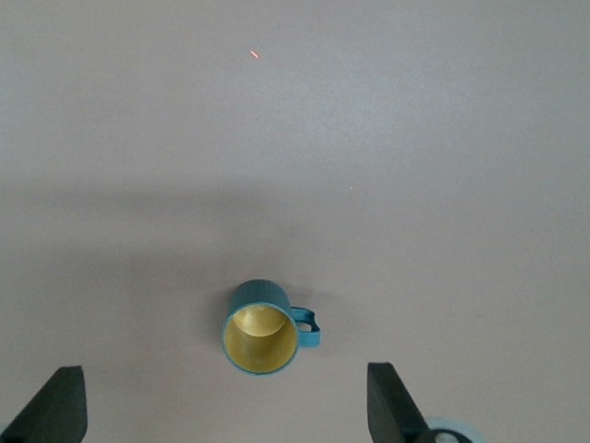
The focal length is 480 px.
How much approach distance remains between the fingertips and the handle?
33.7 cm
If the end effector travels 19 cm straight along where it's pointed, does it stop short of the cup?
yes
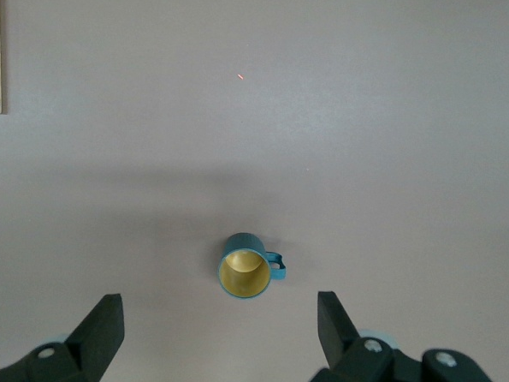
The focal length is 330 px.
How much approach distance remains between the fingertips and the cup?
40.5 cm
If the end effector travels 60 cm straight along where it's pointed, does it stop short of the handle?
no
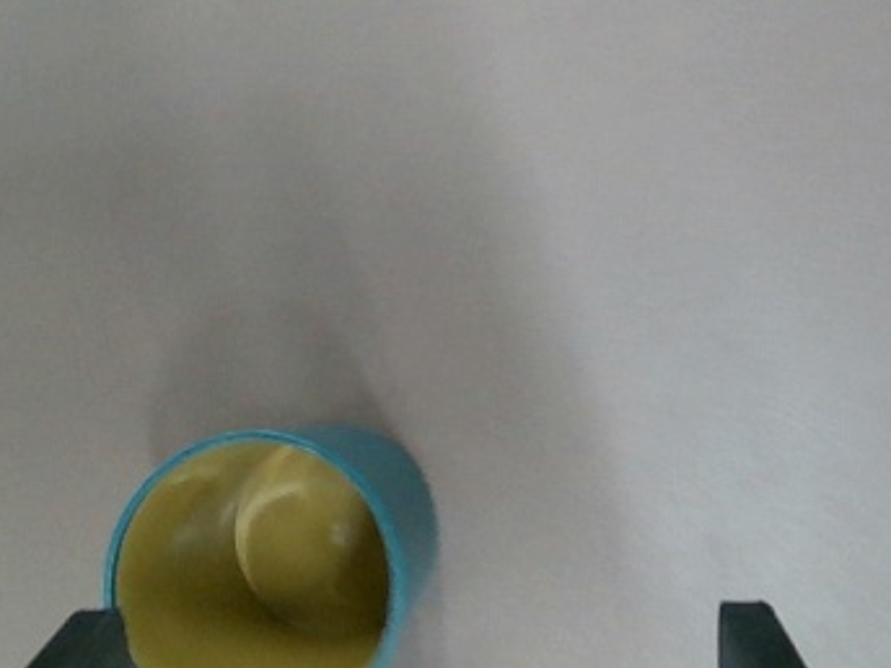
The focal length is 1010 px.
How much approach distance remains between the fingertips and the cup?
18.2 cm
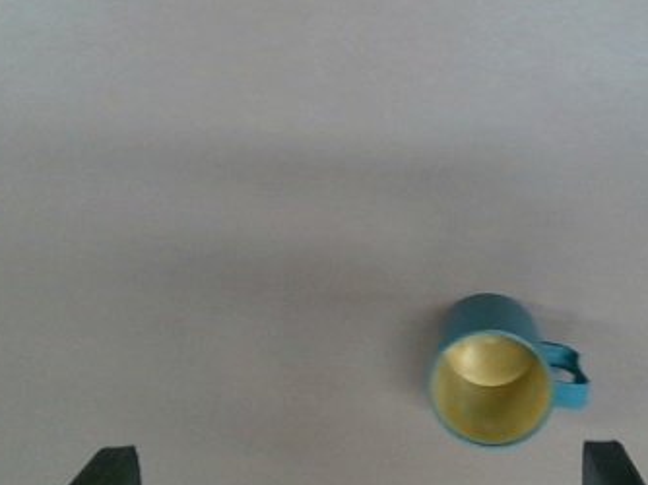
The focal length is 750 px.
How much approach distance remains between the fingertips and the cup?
39.2 cm
